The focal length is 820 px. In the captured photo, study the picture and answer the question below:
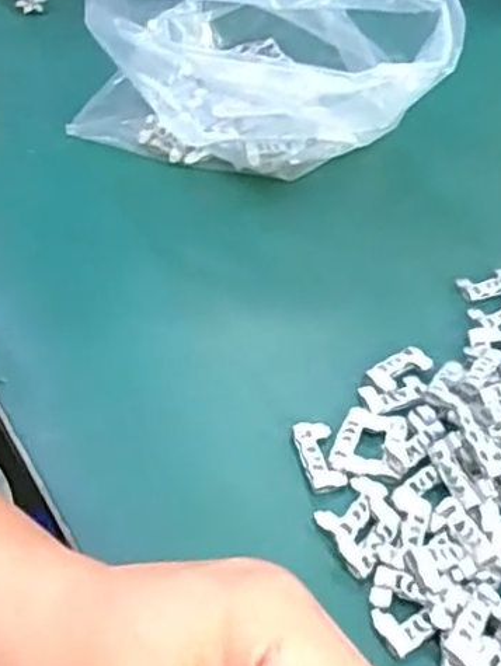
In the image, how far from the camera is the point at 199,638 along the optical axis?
18.3 cm

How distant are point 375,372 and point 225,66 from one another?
0.164 metres

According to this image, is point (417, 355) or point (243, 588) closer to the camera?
point (243, 588)

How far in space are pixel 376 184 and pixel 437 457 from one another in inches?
7.22

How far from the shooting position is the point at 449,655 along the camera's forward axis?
302mm

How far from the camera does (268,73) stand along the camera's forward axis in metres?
0.388

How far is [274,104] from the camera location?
38.6cm

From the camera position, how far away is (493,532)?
1.073 feet

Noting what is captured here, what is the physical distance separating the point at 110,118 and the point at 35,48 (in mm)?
94

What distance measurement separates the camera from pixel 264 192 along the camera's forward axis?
461 mm

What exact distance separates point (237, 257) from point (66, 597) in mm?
257

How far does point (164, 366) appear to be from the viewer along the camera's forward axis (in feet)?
1.325

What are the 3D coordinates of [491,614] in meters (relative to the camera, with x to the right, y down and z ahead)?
(0.087, 0.101, 0.309)

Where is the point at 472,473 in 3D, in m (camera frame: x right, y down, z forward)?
(0.089, 0.056, 0.340)

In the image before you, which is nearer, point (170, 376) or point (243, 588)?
point (243, 588)

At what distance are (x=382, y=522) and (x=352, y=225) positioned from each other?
17.3 cm

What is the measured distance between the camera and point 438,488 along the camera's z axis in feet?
1.129

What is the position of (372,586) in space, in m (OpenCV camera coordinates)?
(0.045, 0.095, 0.317)

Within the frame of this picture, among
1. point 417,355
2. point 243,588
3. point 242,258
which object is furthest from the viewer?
point 242,258

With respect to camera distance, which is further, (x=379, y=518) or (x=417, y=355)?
(x=417, y=355)

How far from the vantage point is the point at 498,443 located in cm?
34.7

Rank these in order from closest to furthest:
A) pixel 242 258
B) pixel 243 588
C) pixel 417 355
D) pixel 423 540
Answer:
pixel 243 588, pixel 423 540, pixel 417 355, pixel 242 258

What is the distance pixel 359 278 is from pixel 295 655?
0.851ft
